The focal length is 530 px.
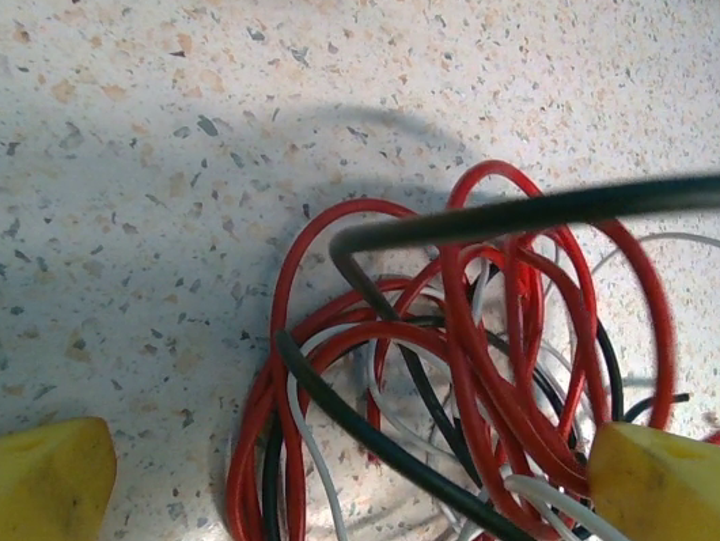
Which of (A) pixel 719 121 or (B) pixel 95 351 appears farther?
(A) pixel 719 121

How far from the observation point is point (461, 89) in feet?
0.524

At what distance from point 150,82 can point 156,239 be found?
3.2cm

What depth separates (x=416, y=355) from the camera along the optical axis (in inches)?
5.32

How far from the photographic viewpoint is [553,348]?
0.175 metres

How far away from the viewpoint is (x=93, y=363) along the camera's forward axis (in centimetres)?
9.6

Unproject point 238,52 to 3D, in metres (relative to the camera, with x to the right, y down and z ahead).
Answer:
(-0.027, -0.049, 0.117)

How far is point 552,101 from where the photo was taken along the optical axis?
18.8cm

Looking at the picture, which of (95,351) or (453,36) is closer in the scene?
(95,351)

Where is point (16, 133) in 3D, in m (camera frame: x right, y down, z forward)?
(-0.061, -0.024, 0.090)

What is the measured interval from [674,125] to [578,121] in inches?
3.13

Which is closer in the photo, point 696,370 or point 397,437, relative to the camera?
point 397,437

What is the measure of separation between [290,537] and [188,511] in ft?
0.074

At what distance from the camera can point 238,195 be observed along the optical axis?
11.5 centimetres

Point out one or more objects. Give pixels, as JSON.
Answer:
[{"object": "cables", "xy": [504, 379]}]

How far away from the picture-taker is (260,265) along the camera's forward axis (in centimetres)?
11.7

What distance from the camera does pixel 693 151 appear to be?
0.255 metres

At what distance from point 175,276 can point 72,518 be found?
4.6cm
